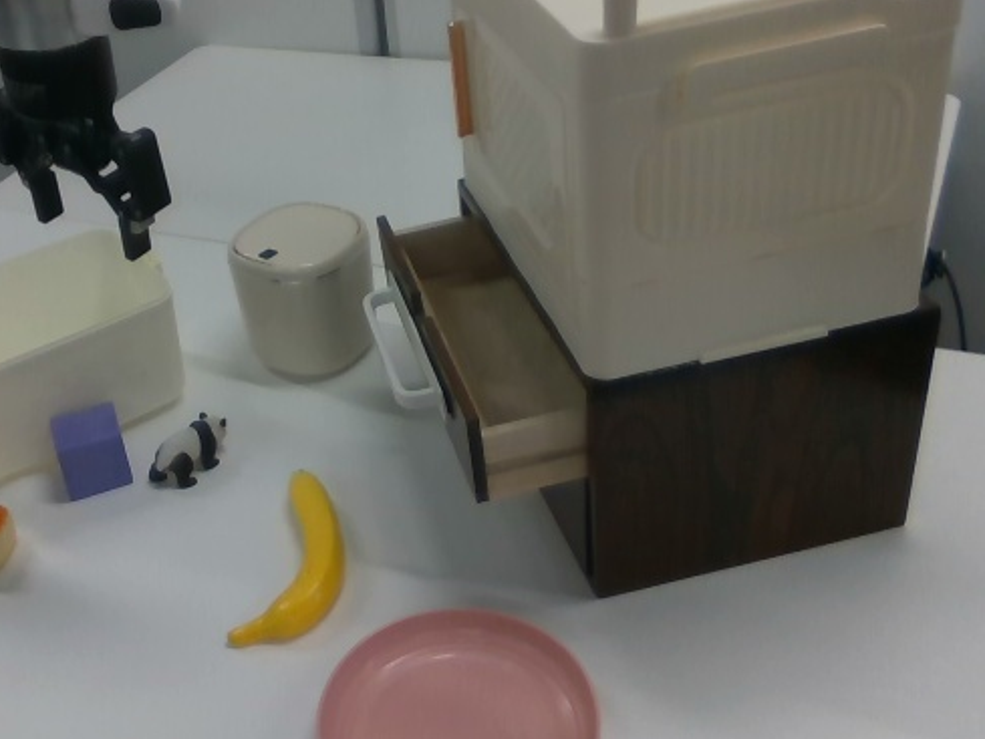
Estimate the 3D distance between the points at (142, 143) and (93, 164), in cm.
4.6
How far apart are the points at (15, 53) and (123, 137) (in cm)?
8.8
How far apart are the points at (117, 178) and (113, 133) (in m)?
0.036
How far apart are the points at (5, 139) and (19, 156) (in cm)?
1.9
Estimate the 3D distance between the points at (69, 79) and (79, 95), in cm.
1.4
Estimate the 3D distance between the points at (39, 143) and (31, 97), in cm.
5.8
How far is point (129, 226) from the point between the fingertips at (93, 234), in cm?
5.8
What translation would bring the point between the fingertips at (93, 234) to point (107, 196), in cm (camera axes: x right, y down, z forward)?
2.2, -2.2, -6.0
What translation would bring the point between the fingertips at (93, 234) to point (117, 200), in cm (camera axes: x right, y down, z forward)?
3.0, -1.9, -6.4
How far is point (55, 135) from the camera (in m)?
0.855
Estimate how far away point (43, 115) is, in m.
0.811
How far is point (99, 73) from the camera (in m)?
0.813
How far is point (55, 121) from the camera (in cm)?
81.4
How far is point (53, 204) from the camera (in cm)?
93.1
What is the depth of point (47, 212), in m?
0.928
